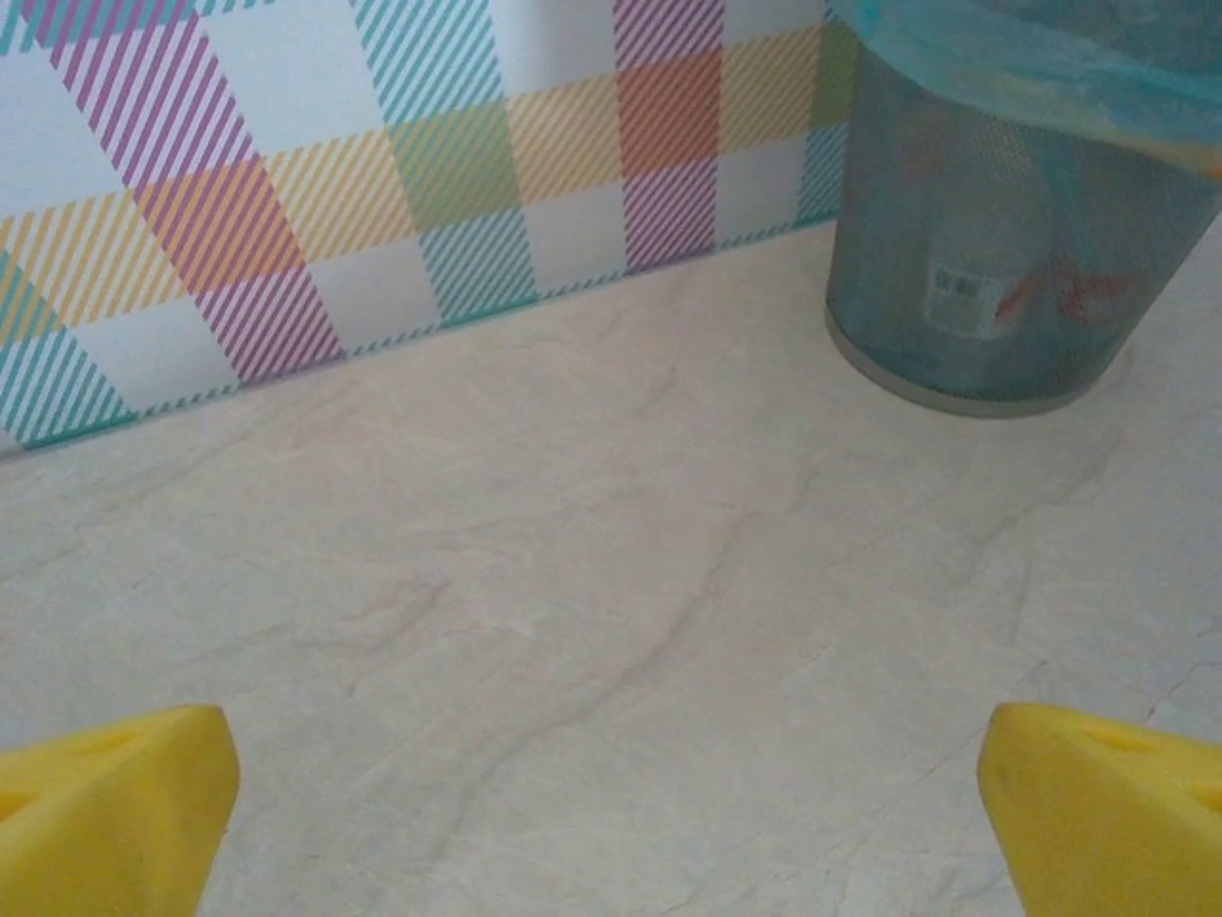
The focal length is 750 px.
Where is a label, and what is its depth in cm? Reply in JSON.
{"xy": [965, 304], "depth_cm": 45.3}
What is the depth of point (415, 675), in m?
0.44
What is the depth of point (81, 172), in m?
0.48
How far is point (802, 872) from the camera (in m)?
0.36
